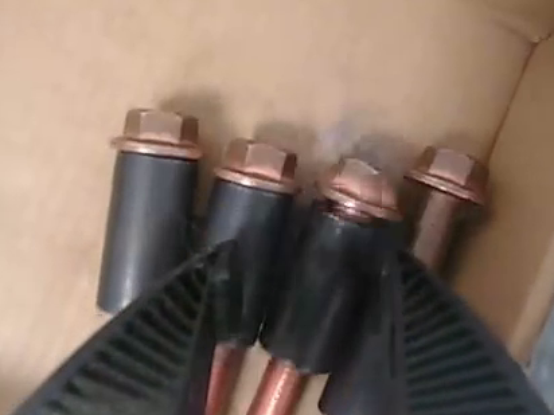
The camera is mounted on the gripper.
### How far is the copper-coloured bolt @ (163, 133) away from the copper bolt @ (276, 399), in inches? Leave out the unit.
2.6

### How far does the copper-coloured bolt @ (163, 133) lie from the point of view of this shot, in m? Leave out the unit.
0.137

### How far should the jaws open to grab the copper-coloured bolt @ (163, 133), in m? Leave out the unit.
0.011

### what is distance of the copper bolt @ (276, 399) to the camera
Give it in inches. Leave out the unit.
5.6

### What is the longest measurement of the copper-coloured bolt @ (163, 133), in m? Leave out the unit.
0.017

